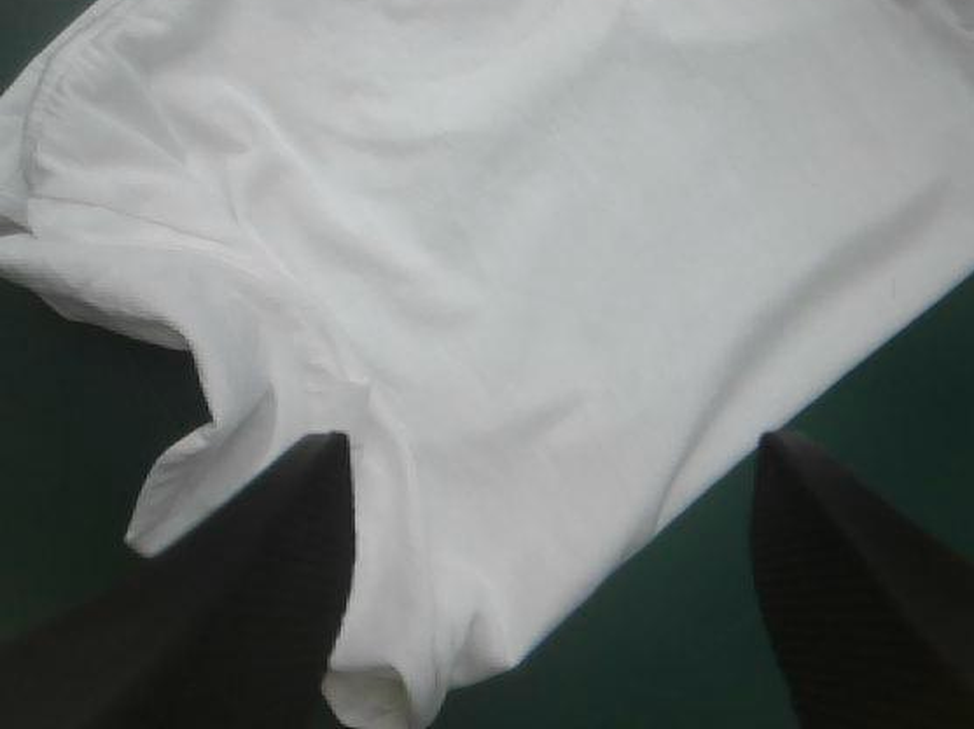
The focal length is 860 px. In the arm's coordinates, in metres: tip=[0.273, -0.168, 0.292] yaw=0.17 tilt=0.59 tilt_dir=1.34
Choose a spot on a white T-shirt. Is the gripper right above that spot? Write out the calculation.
White T-shirt: pixel (530, 191)
Spot straight below the gripper: (418, 451)
Offset right in the picture: about 0.046 m
Offset up in the picture: about 0.101 m
Picture right, in the arm's axes = (cos(yaw), sin(yaw)) = (cos(0.17), sin(0.17)) = (0.986, 0.169)
Picture up, in the arm's axes = (-sin(yaw), cos(yaw)) = (-0.169, 0.986)
Move = offset right * picture right + offset up * picture up = 0.046 * (0.986, 0.169) + 0.101 * (-0.169, 0.986) = (0.028, 0.107) m
Goal = tip + move = (0.273, -0.168) + (0.028, 0.107) = (0.301, -0.061) m
Distance to move = sqrt(0.028^2 + 0.107^2) = 0.111 m
Lined up (within 0.02 m)? 0.111 >= 0.02, so no
